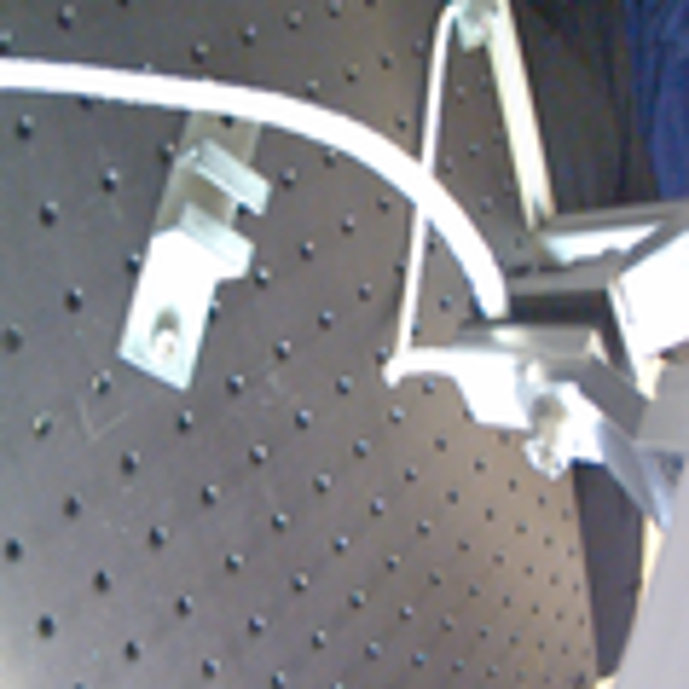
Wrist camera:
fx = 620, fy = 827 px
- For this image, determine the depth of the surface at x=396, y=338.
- The camera is 29.6 centimeters from the surface at x=396, y=338.
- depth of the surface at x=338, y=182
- Approximately 27.2 centimeters.
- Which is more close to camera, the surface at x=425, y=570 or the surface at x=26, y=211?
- The surface at x=26, y=211 is closer.
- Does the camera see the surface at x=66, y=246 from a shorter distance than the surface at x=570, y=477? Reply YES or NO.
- YES
